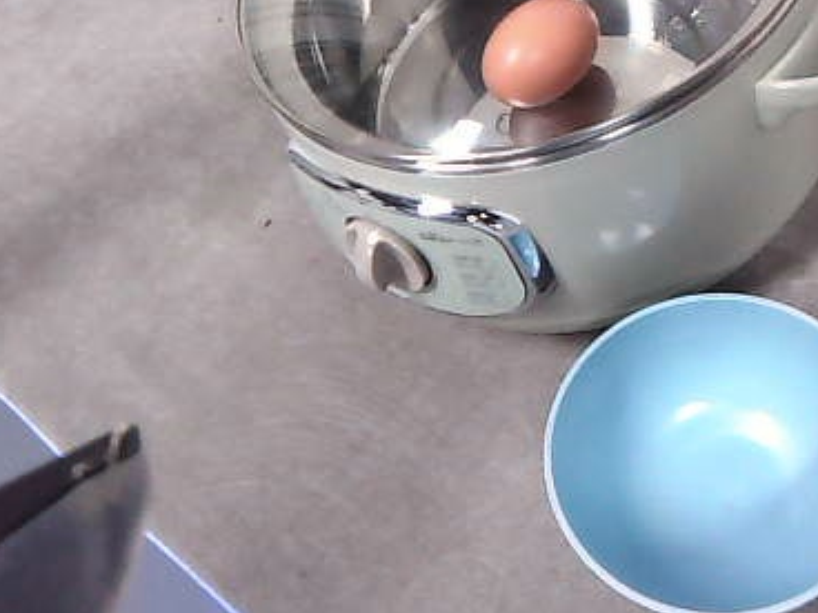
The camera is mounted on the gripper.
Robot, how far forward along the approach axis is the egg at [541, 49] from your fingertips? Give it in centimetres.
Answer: Close to 32.0 centimetres.
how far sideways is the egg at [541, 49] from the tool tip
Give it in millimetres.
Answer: It comes to 18 millimetres to the right.
